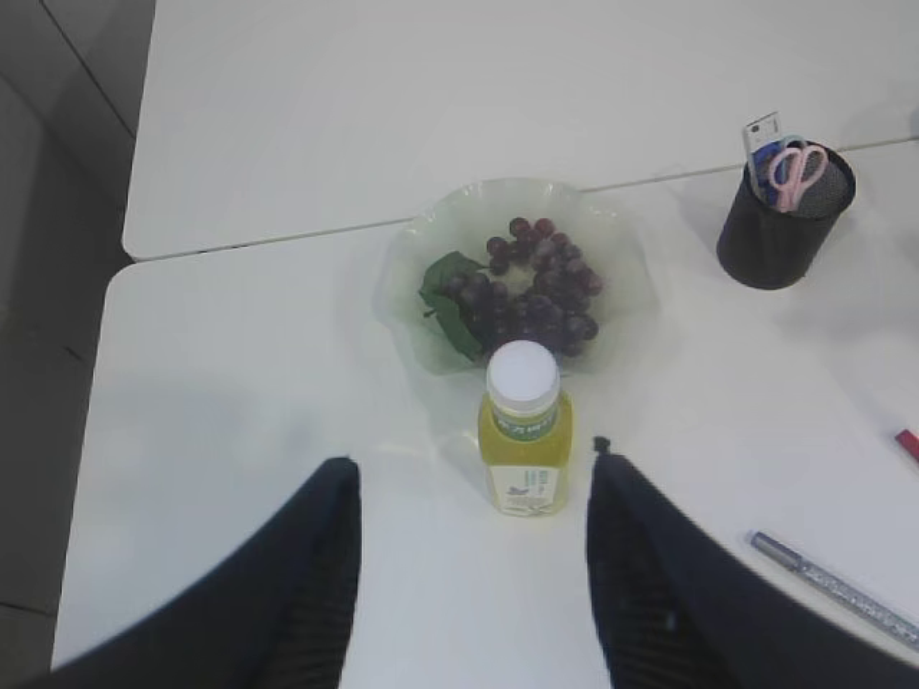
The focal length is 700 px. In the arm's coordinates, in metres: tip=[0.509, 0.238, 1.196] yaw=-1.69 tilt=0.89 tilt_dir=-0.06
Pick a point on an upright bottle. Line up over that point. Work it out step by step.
Upright bottle: at (524, 447)
Going straight down, the gripper lands at: (511, 680)
Error right in the image ≈ 0.013 m
Error up in the image ≈ 0.118 m
Image right, in the arm's axes = (cos(yaw), sin(yaw)) = (cos(-1.69), sin(-1.69)) = (-0.119, -0.993)
Image up, in the arm's axes = (-sin(yaw), cos(yaw)) = (0.993, -0.119)
Move = error right * image right + error up * image up = 0.013 * (-0.119, -0.993) + 0.118 * (0.993, -0.119) = (0.116, -0.027) m
Goal = tip + move = (0.509, 0.238) + (0.116, -0.027) = (0.625, 0.211) m
Distance to move = sqrt(0.116^2 + (-0.027)^2) = 0.119 m
Lined up before the move (within 0.02 m)? 0.119 >= 0.02, so no
